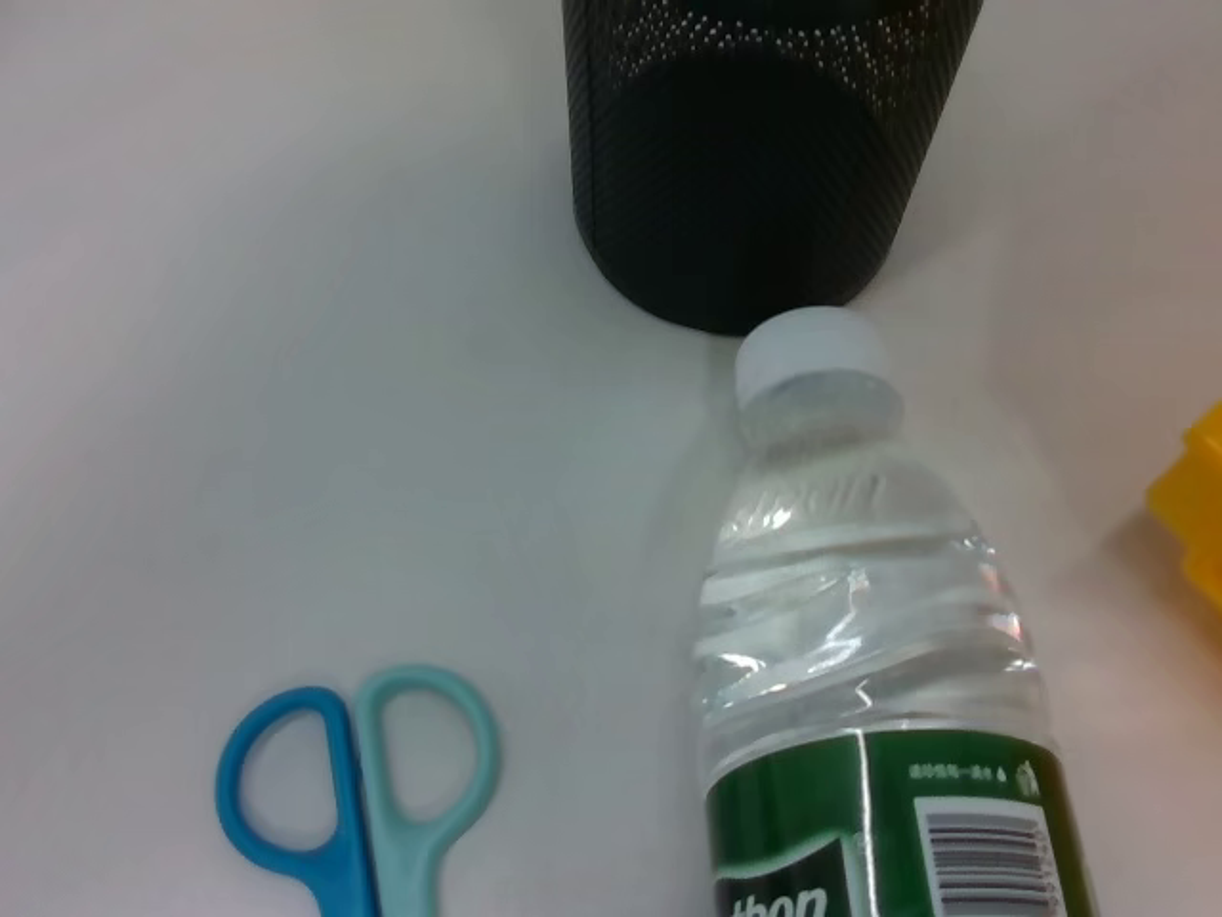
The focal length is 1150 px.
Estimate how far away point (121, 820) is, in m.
0.220
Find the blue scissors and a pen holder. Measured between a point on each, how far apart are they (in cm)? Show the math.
Blue scissors: pixel (363, 782), depth ≈ 22.0 cm
Pen holder: pixel (764, 174), depth ≈ 21.3 cm
Difference across the image ≈ 13.6 cm
Depth difference = 22.0 - 21.3 = 0.7 cm
Distance = sqrt(difference across the image^2 + depth difference^2) = sqrt(13.6^2 + 0.7^2) = 13.6 cm
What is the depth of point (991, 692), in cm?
17.3
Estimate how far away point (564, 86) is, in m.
0.294
